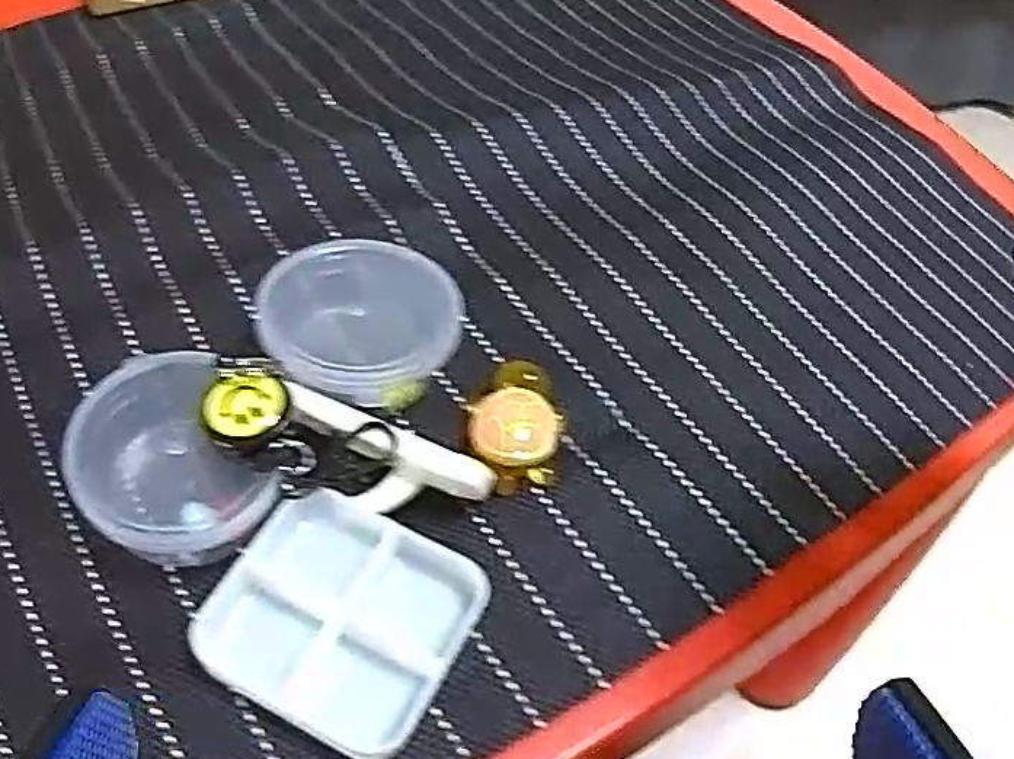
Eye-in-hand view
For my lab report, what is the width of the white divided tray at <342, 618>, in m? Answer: That'd be about 0.058 metres.
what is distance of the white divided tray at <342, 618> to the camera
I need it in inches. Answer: 8.4 inches, roughly.
